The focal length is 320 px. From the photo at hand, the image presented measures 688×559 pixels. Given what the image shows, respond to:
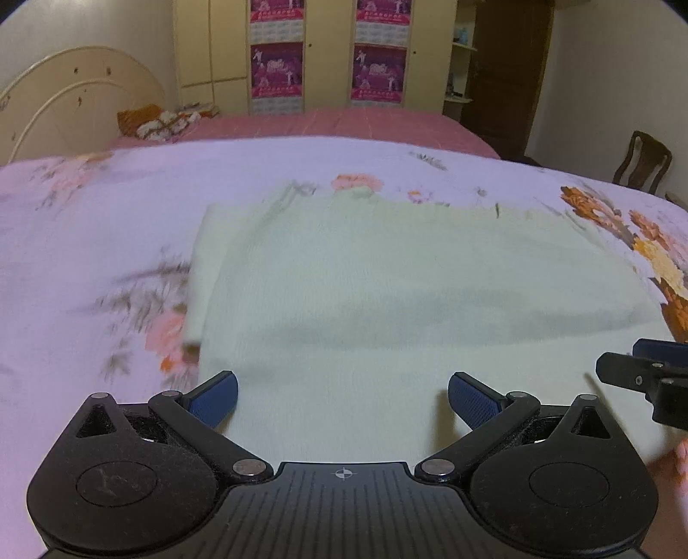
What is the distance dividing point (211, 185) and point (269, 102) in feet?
7.131

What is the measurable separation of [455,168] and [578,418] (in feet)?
1.066

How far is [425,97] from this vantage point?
2043mm

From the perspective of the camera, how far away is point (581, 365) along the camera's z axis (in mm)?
149

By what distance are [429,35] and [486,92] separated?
892 millimetres

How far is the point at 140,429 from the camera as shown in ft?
0.261

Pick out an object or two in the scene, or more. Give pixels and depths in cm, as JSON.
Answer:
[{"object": "floral bedspread", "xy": [108, 224], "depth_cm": 22.4}, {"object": "pale green garment", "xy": [387, 293], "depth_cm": 17.8}, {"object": "pink bed", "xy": [344, 125], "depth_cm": 135.8}]

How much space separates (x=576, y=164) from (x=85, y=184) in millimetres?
3186

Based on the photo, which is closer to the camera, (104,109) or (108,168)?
(108,168)

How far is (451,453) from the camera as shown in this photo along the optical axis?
2.64 inches

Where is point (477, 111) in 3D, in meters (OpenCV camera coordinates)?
(1.214, -1.721, 2.394)

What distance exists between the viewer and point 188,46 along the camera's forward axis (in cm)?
152.2

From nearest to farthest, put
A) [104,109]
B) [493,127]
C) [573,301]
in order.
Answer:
[573,301] < [104,109] < [493,127]

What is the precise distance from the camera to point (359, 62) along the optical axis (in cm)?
181.7

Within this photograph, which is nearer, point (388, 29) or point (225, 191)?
point (225, 191)

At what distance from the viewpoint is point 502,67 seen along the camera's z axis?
206.7 centimetres

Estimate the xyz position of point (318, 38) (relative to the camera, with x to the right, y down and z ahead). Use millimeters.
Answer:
(-182, -1779, 1651)

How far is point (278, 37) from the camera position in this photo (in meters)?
1.609
